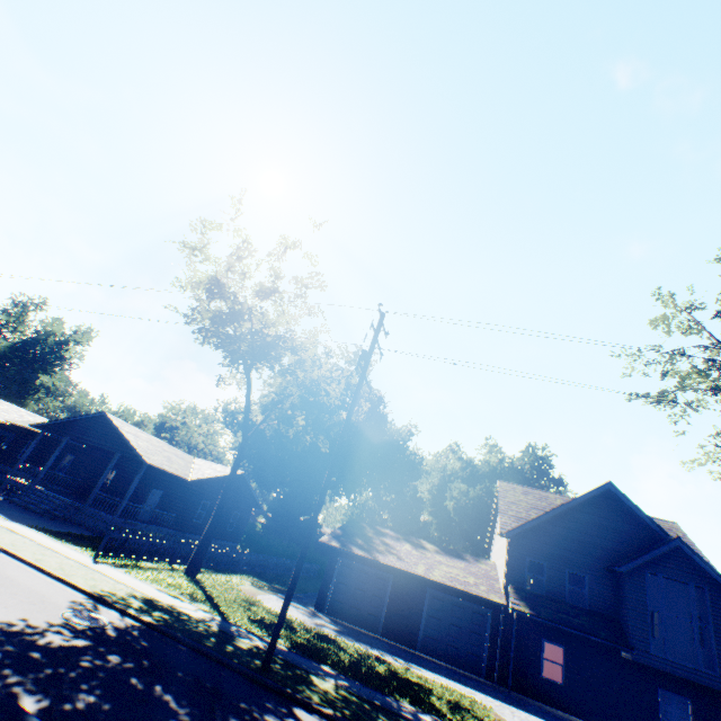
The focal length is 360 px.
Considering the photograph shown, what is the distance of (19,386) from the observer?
7794 cm

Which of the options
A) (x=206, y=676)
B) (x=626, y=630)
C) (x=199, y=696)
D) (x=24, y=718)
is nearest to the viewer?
(x=24, y=718)

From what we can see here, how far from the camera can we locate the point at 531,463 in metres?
60.1

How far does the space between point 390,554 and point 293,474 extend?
26.2 meters

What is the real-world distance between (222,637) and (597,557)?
765 inches

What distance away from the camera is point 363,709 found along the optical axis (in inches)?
363

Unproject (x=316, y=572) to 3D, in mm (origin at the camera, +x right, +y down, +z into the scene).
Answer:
(-4992, 23820, 40438)

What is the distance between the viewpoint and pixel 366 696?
10.2 meters

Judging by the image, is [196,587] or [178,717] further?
[196,587]

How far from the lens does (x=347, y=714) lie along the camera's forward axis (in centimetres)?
860

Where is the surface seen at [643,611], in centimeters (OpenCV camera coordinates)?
(1363, 1206, 1734)

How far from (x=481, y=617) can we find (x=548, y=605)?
3.48 metres

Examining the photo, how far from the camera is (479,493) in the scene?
170ft

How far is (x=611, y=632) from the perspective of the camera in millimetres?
17406

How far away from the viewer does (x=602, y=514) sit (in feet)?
67.9

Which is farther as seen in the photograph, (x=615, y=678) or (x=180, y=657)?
(x=615, y=678)

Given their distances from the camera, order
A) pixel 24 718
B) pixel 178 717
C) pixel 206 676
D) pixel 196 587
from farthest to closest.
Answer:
pixel 196 587, pixel 206 676, pixel 178 717, pixel 24 718

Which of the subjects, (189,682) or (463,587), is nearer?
(189,682)

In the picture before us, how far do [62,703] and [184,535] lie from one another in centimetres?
2418

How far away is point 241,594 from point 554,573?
16.8 meters

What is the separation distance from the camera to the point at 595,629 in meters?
17.5

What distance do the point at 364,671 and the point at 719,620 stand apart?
668 inches

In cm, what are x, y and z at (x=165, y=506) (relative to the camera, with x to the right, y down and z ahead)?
(-1435, 1071, 2647)
